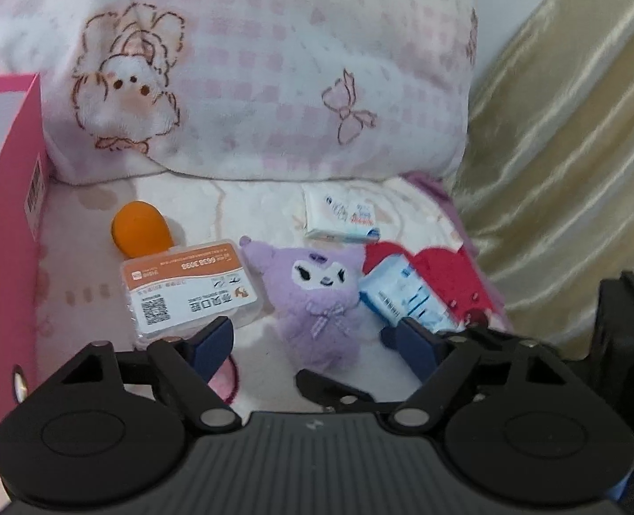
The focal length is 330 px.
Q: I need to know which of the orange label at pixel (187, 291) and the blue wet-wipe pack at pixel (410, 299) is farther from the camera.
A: The blue wet-wipe pack
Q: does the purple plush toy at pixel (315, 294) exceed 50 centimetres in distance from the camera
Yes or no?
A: No
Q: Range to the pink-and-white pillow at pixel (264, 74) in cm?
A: Around 25.5 centimetres
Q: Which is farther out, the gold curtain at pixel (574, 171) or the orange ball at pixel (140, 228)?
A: The gold curtain
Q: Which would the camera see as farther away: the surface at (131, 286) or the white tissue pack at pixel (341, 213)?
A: The white tissue pack at pixel (341, 213)
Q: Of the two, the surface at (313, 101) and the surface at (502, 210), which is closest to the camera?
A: The surface at (313, 101)
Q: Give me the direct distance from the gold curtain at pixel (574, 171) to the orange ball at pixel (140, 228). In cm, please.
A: Around 76.9 centimetres
